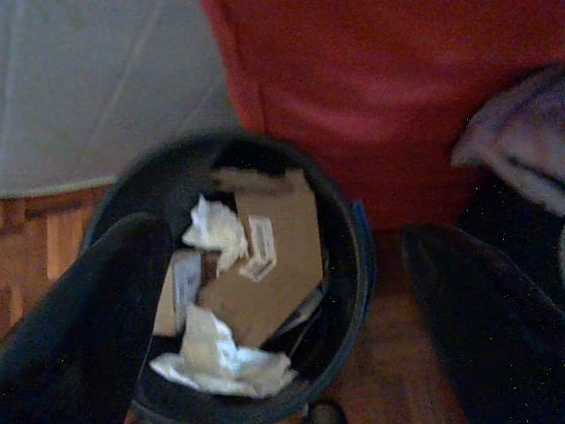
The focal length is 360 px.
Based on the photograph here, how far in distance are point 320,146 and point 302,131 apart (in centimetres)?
3.3

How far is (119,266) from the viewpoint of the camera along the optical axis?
7.2cm

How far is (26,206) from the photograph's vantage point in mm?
721

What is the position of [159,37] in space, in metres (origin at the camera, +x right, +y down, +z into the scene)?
(-0.133, -0.187, 0.384)

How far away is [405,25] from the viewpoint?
186 mm

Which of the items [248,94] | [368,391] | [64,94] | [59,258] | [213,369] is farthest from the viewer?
[59,258]

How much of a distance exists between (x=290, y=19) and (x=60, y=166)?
0.57 metres

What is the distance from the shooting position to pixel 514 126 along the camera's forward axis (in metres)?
0.30

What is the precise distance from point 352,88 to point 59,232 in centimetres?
67.4

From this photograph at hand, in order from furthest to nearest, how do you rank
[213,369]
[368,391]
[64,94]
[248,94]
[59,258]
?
[59,258], [368,391], [64,94], [213,369], [248,94]

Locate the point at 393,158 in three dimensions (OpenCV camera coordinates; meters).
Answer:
(0.120, -0.056, 0.387)

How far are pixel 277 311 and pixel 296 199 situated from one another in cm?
12.7

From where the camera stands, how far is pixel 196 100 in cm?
49.1

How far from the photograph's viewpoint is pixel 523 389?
6.2 cm

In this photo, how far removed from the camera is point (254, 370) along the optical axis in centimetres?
35.6

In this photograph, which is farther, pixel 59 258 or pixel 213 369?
pixel 59 258

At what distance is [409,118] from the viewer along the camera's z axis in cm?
31.5

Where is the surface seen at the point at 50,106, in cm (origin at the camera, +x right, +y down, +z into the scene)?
(-29.9, -13.5, 45.7)

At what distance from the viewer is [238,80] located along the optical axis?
0.945 ft

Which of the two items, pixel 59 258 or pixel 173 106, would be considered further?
pixel 59 258

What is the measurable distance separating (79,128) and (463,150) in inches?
19.93

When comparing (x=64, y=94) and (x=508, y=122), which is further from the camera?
(x=64, y=94)

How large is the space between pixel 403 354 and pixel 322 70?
1.616ft
